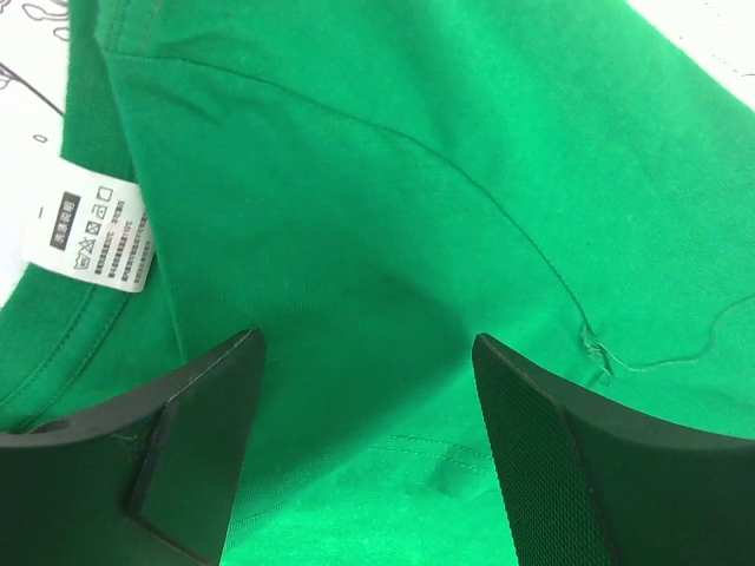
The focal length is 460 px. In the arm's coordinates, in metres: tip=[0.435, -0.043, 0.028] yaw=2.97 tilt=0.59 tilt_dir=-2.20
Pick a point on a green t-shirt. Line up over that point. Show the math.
Green t-shirt: pixel (381, 182)
Going straight down, the gripper lands at: (360, 337)
Offset right in the picture ≈ 0.006 m
Offset up in the picture ≈ 0.051 m
Picture right, in the arm's axes = (cos(yaw), sin(yaw)) = (cos(2.97), sin(2.97)) = (-0.985, 0.171)
Picture up, in the arm's axes = (-sin(yaw), cos(yaw)) = (-0.171, -0.985)
Move = offset right × picture right + offset up × picture up = 0.006 × (-0.985, 0.171) + 0.051 × (-0.171, -0.985) = (-0.015, -0.049) m
Goal = tip + move = (0.435, -0.043) + (-0.015, -0.049) = (0.420, -0.092) m
Distance to move = √((-0.015)² + (-0.049)²) = 0.051 m
Lined up already (within 0.02 m)? 0.051 ≥ 0.02, so no
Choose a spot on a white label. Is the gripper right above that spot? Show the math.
White label: pixel (90, 232)
Going straight down, the gripper lands at: (360, 337)
Offset right in the picture ≈ -0.073 m
Offset up in the picture ≈ 0.040 m
Picture right, in the arm's axes = (cos(yaw), sin(yaw)) = (cos(2.97), sin(2.97)) = (-0.985, 0.171)
Picture up, in the arm's axes = (-sin(yaw), cos(yaw)) = (-0.171, -0.985)
Move = offset right × picture right + offset up × picture up = -0.073 × (-0.985, 0.171) + 0.040 × (-0.171, -0.985) = (0.065, -0.052) m
Goal = tip + move = (0.435, -0.043) + (0.065, -0.052) = (0.500, -0.095) m
Distance to move = √(0.065² + (-0.052)²) = 0.083 m
Lined up (within 0.02 m)? 0.083 ≥ 0.02, so no
